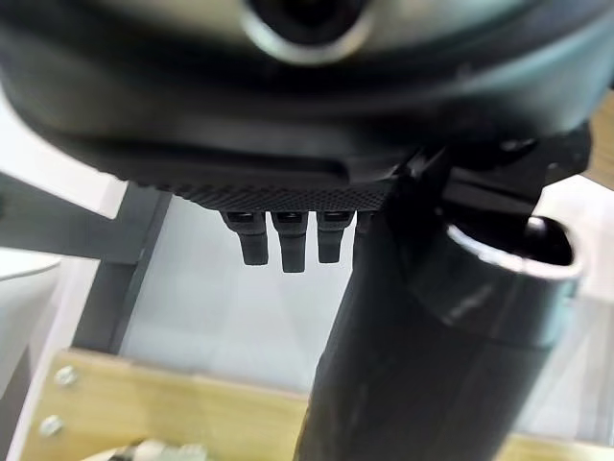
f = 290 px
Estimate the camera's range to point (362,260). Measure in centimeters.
6.9 cm or so.

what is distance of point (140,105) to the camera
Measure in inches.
I'd estimate 1.8 in.

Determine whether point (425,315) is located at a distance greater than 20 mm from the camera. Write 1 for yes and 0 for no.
1

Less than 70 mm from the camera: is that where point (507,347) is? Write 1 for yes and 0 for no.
1

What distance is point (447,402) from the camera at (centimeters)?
The depth is 6.1 cm.

